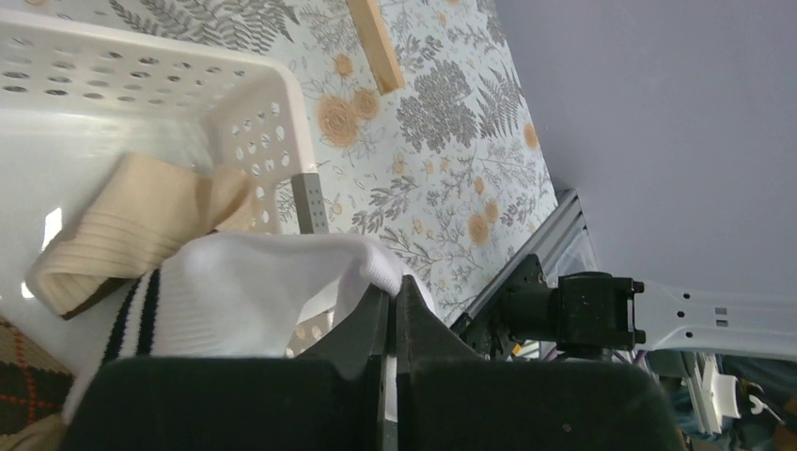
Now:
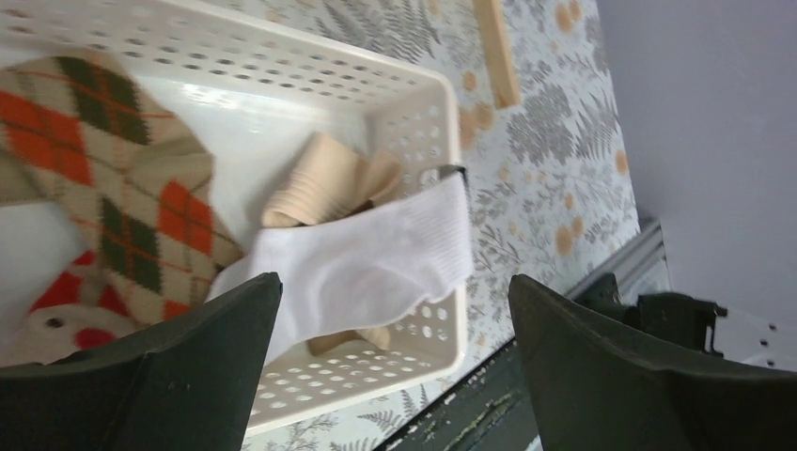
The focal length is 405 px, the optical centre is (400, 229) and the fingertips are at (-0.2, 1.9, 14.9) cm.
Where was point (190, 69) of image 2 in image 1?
out of view
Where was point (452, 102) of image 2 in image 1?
[295, 94]
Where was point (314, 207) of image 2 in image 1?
[129, 252]
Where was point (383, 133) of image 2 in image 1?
[228, 141]
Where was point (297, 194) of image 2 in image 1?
[93, 243]
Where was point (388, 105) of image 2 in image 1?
[223, 106]
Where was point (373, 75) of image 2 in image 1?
[177, 69]
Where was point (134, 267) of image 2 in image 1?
out of view
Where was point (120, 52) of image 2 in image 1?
out of view
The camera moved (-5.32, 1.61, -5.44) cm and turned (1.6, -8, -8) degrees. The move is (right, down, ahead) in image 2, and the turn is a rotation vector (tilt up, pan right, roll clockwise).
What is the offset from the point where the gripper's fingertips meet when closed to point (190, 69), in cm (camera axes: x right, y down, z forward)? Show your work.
Match in image 1: out of view, so can't triangulate
Depth by eye ≈ 23.9 cm
Right of the camera ≈ -12.6 cm
Down from the camera ≈ -9.6 cm
Offset = (right, down, depth) - fingertips = (-12.6, -9.6, 23.9) - (-0.2, 1.9, 14.9) = (-12.4, -11.5, 9.0) cm
Between the fingers? no
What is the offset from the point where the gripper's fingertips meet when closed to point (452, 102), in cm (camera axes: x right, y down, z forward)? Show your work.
Match in image 1: (295, 94)
Lens distortion: small
Corrected for the turn = (295, 94) rotated by (-1.6, 8, 8) degrees = (372, 100)
Shift in x = 372 - 452 = -80 px
Pixels from centre = 372 - 400 = -28 px
Depth = (focal length × move right - pixels from centre × move ahead) / shift = (405 × (-5.32) - (-28) × (-5.44)) / (-80) = (-2154.6 - 152.32) / (-80) = -2306.92 / (-80) = 28.8 cm
Right of the camera = (x - centre x) × depth / focal length = (452 - 400) × 28.8 / 405 = 3.7 cm
Down from the camera = (y - centre y) × depth / focal length = (102 - 229) × 28.8 / 405 = -9.0 cm
Offset = (right, down, depth) - fingertips = (3.7, -9.0, 28.8) - (-0.2, 1.9, 14.9) = (3.9, -10.9, 13.9) cm
Between the fingers? no
